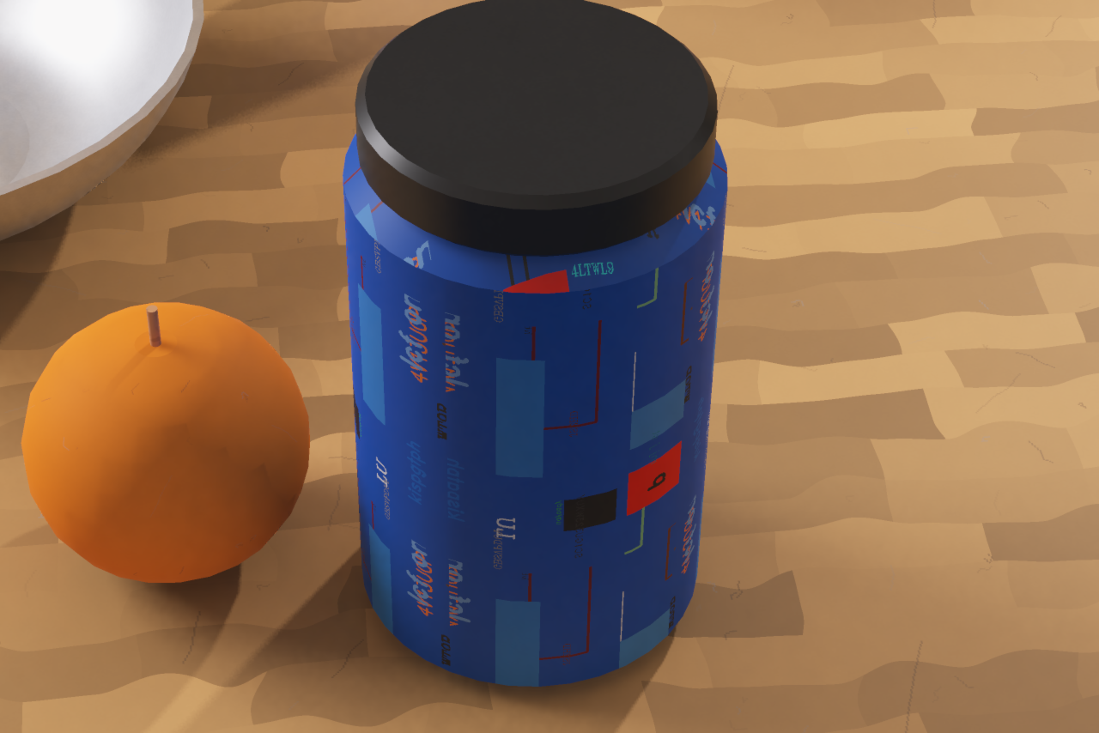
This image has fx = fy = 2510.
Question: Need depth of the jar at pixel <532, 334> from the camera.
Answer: Maybe 493mm.

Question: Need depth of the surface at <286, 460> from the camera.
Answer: Maybe 569mm.

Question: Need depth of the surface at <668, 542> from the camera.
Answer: Maybe 551mm.

